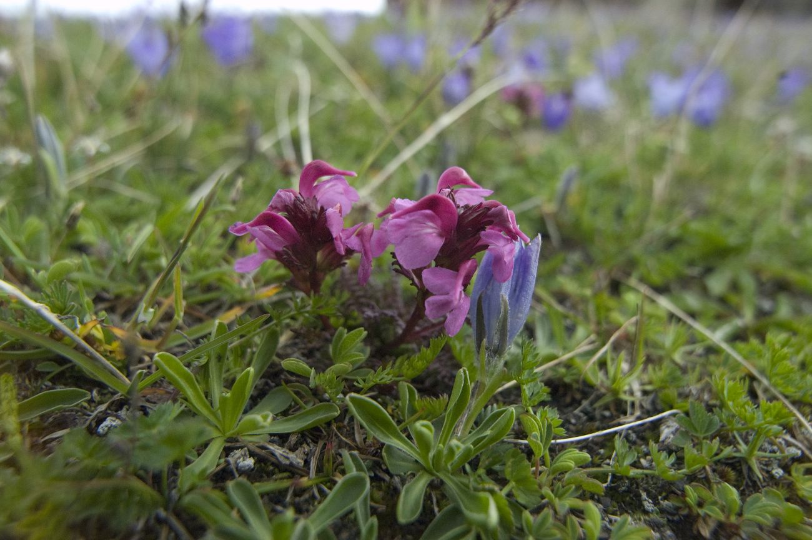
Question: How far back from the lens is the twig at (608, 429)? Reply in plain English.
Answer: About 20.6 cm.

Question: Estimate the distance from the camera to the wildflower clump at (311, 230). Reply in plain English.
Answer: Its depth is about 19.3 cm.

Question: Estimate the camera's range to the blue bellflower at (506, 292). Reply in plain English.
Answer: 18.5 cm from the camera.

Question: From the camera's point of view, which is nearer: the surface at (401, 227) or the surface at (37, 252)? Reply in plain English.
Answer: The nearer one is the surface at (401, 227).

Question: How much distance separates the camera from the pink flower cluster at (405, 227)? Reply in plain English.
Answer: I'd say 17.6 cm.

